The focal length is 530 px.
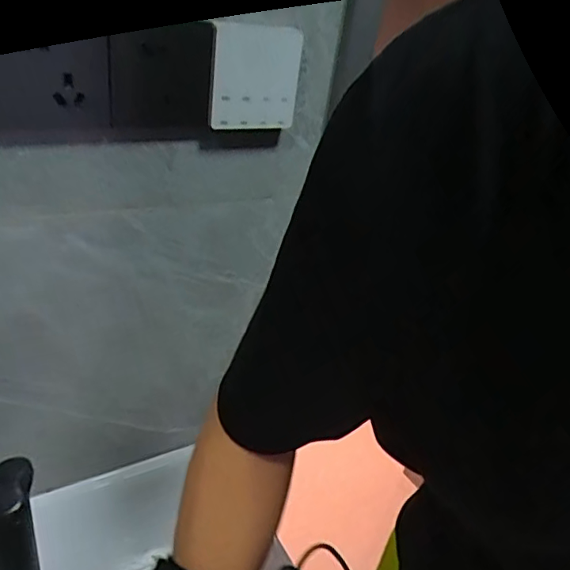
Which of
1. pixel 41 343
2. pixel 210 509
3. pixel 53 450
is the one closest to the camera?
pixel 210 509

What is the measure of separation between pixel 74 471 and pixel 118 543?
0.309ft

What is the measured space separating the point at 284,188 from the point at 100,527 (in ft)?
1.35

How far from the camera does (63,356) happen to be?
526 mm

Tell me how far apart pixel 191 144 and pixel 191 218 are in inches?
2.85

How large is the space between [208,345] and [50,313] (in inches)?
7.03

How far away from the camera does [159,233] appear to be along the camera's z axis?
51.6 centimetres

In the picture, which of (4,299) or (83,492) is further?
(83,492)

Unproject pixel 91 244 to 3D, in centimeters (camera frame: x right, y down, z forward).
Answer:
(-17.6, -3.7, 48.6)

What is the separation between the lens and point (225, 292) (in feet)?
1.92

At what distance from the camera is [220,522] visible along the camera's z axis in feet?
1.32

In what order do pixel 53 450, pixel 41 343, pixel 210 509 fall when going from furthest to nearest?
pixel 53 450
pixel 41 343
pixel 210 509

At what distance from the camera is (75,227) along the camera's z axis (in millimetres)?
468

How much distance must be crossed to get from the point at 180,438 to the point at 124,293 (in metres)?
0.23

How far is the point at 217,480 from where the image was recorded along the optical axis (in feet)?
1.34

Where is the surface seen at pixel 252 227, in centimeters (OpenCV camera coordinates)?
(-3.5, -6.0, 56.2)

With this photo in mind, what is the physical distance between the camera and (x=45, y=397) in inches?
20.93

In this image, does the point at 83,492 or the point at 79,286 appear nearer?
the point at 79,286

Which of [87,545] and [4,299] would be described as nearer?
[4,299]

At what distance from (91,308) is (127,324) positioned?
0.04m

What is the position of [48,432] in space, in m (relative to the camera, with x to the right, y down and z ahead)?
(-0.244, 0.153, 0.552)

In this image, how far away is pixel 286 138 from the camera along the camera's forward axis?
1.766ft

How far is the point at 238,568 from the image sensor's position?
40.4 centimetres
